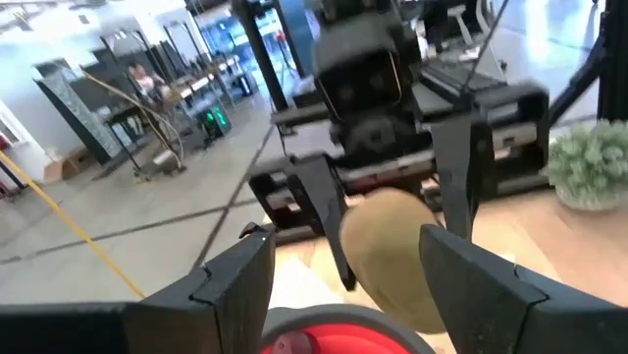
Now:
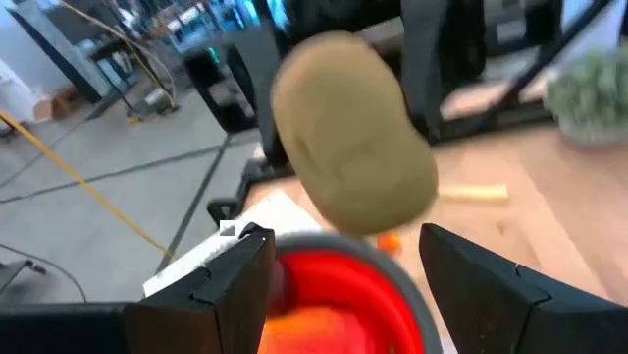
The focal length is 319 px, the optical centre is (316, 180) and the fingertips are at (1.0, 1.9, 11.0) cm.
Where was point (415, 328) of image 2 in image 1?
out of view
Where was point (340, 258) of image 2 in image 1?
[361, 330]
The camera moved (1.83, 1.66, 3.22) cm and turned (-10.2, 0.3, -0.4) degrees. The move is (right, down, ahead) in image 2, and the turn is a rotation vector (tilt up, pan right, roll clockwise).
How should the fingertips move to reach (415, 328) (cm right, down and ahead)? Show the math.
In image 1: out of view, so can't triangulate
Estimated depth ≈ 19.2 cm
Right of the camera = (x - centre x) × depth / focal length = (415 - 316) × 19.2 / 319 = 6.0 cm
Down from the camera = (y - centre y) × depth / focal length = (328 - 180) × 19.2 / 319 = 8.9 cm
Offset = (right, down, depth) - fingertips = (6.0, 8.9, 19.2) - (1.0, 1.9, 11.0) = (5.0, 7.0, 8.2) cm
Between the fingers? no
